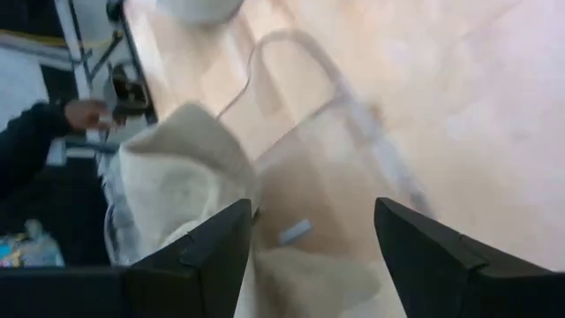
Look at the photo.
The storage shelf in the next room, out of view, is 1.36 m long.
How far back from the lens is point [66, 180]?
Approximately 687 mm.
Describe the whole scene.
Two dark gripper fingers reach in from the bottom edge over a pale wood-toned surface, with a crumpled light-colored cloth near the left finger. A clear or whitish strip runs across the surface. At the left, a hand in a dark sleeve is visible among blurry background items.
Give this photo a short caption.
Gripper over a cloth and wooden surface
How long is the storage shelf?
1.36 m
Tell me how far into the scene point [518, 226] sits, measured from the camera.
Approximately 180 mm.
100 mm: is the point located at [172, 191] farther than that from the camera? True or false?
True.
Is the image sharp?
No, it's quite blurry
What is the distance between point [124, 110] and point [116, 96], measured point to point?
Approximately 20 mm.
